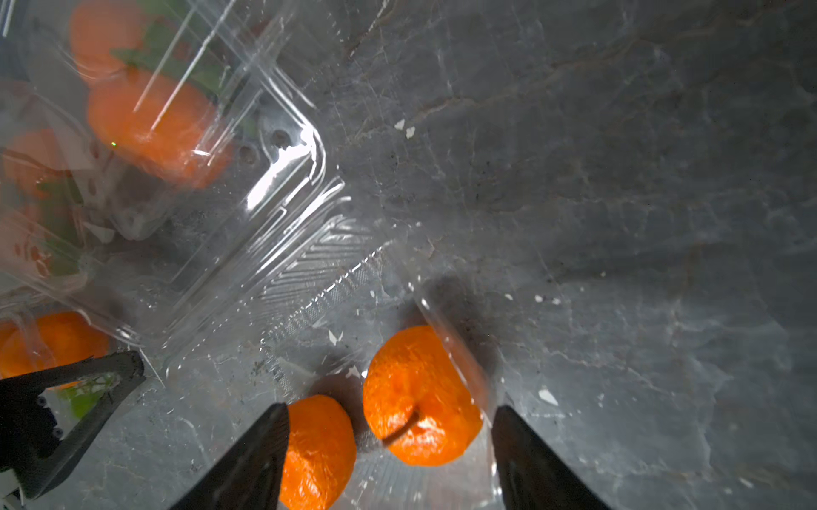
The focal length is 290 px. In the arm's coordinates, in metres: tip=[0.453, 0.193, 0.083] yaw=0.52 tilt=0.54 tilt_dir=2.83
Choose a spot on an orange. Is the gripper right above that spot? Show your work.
Orange: at (412, 383)
Going straight down, the gripper lands at: (425, 370)
Gap right in the picture ≈ -0.005 m
Gap up in the picture ≈ -0.004 m
Picture right, in the arm's axes = (cos(yaw), sin(yaw)) = (cos(0.52), sin(0.52)) = (0.868, 0.497)
Picture up, in the arm's axes = (-sin(yaw), cos(yaw)) = (-0.497, 0.868)
Move = gap right · picture right + gap up · picture up = -0.005 · (0.868, 0.497) + (-0.004) · (-0.497, 0.868) = (-0.002, -0.006) m
New position = tip + move = (0.453, 0.193) + (-0.002, -0.006) = (0.451, 0.187) m
Length of the move = √((-0.002)² + (-0.006)²) = 0.006 m
Lined up (within 0.02 m)? 0.006 < 0.02, so yes
